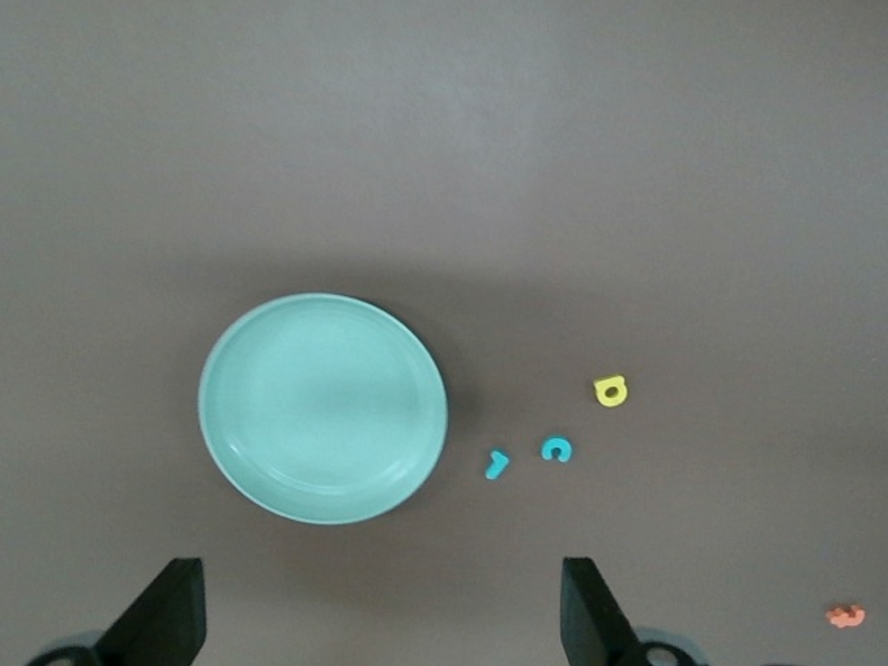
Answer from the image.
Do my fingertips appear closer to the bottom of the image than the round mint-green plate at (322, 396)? yes
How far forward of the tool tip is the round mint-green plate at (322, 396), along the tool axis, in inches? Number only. 13.5
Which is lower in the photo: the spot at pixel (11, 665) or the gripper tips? the spot at pixel (11, 665)
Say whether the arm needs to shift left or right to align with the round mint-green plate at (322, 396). left
